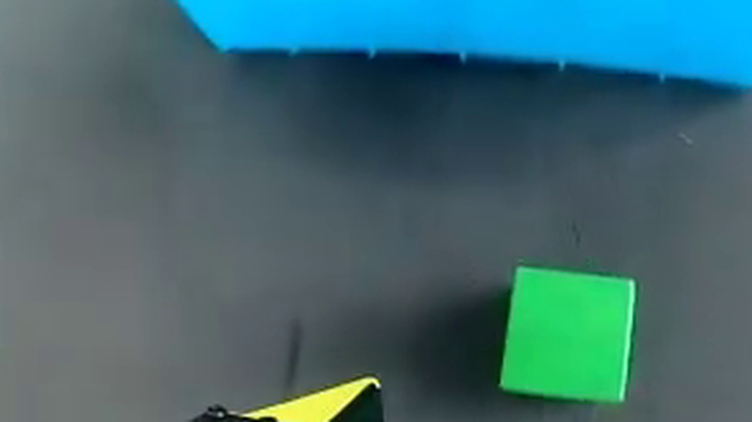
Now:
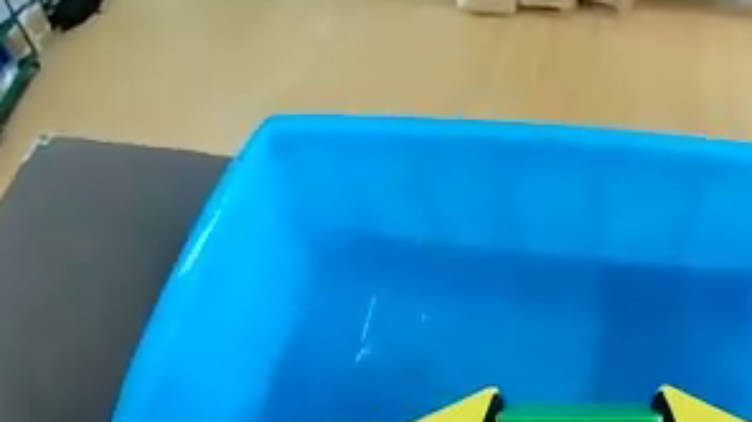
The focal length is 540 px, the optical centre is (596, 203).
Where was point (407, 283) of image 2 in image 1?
out of view
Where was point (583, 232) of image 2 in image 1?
out of view
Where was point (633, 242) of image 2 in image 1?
out of view
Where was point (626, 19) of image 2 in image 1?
out of view
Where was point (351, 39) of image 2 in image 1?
out of view
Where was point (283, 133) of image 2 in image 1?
out of view
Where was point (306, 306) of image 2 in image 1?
out of view
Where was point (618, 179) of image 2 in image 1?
out of view
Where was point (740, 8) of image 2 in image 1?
out of view
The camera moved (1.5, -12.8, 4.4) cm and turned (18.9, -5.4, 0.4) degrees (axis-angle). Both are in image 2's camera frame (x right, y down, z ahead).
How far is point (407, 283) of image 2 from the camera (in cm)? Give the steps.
In image 1: out of view, so can't triangulate
Estimated depth ≈ 22.3 cm
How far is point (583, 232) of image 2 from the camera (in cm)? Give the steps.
In image 1: out of view, so can't triangulate
Estimated depth ≈ 21.1 cm
